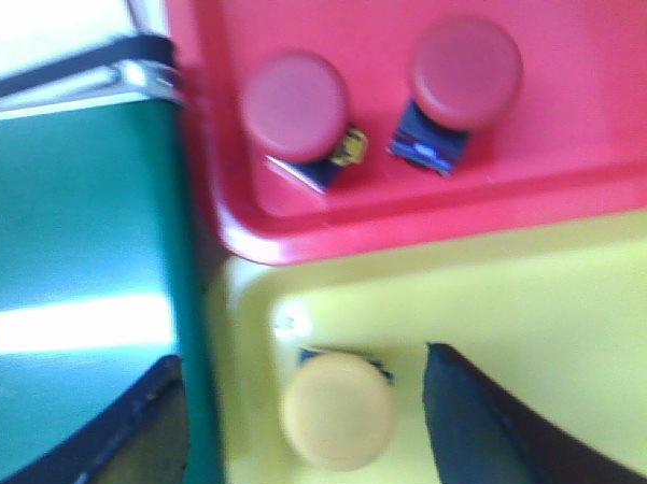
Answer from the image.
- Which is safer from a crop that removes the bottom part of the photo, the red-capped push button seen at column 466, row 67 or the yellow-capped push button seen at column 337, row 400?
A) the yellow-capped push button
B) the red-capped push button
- B)
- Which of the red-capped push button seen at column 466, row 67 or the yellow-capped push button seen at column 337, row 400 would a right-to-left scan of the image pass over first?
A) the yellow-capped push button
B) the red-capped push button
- B)
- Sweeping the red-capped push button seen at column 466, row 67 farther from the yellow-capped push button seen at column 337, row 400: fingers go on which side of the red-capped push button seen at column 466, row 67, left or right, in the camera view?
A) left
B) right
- A)
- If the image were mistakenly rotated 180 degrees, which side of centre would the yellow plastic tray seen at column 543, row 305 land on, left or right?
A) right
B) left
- B)
